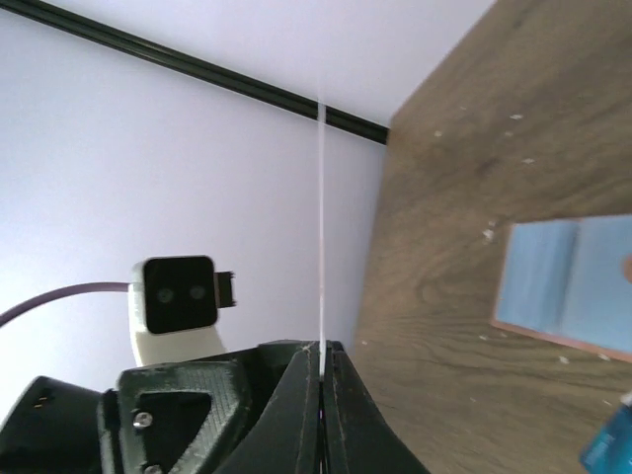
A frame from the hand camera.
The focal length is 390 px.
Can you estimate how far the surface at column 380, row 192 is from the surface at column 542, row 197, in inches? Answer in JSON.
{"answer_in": 17.6}

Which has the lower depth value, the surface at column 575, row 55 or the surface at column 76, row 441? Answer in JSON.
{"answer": "surface at column 76, row 441"}

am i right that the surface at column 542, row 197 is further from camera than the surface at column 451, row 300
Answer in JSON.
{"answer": false}

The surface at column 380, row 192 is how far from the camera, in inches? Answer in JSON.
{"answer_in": 31.6}

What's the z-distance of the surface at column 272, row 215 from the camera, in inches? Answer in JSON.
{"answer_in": 31.5}

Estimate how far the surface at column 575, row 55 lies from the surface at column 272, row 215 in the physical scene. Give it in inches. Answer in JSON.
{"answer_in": 22.2}

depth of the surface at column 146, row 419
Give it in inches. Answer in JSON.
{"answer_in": 6.4}

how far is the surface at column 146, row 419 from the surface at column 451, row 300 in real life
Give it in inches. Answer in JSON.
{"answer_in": 15.0}

